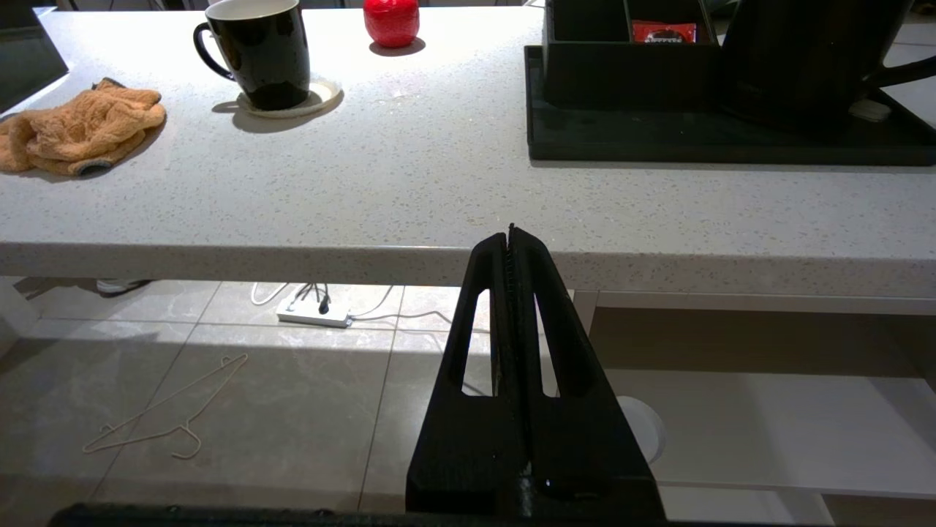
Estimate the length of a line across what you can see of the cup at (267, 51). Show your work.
Real size ≈ 8.3 cm
Edges: (223, 59), (307, 45)
Apparent size = √((307 - 223)² + (59 - 45)²) = 85 px
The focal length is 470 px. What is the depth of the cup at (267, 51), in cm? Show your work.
Distance = focal length × real size / apparent size = 470 × 8.3 / 85 = 45.9 cm
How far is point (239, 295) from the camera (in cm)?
138.1
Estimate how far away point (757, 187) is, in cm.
36.2
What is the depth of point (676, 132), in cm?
42.7
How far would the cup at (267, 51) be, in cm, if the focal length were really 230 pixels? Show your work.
Distance = focal length × real size / apparent size = 230 × 8.3 / 85 = 22.5 cm
